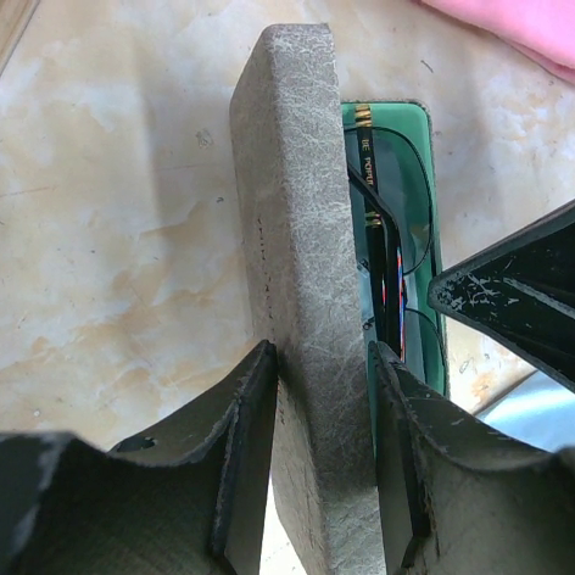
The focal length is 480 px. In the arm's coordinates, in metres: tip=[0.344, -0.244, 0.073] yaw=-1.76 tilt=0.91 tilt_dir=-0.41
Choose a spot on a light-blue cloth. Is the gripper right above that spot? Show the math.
Light-blue cloth: at (542, 414)
Going straight down, the gripper lands at: (323, 354)
Offset right in the image ≈ 0.127 m
Offset up in the image ≈ -0.042 m
Image right, in the arm's axes = (cos(yaw), sin(yaw)) = (cos(-1.76), sin(-1.76)) = (-0.188, -0.982)
Image up, in the arm's axes = (-sin(yaw), cos(yaw)) = (0.982, -0.188)
Move = offset right * image right + offset up * image up = 0.127 * (-0.188, -0.982) + (-0.042) * (0.982, -0.188) = (-0.065, -0.117) m
Target = tip + move = (0.344, -0.244) + (-0.065, -0.117) = (0.279, -0.361) m
Distance to move = sqrt((-0.065)^2 + (-0.117)^2) = 0.134 m
Lined up (within 0.02 m)? 0.134 >= 0.02, so no
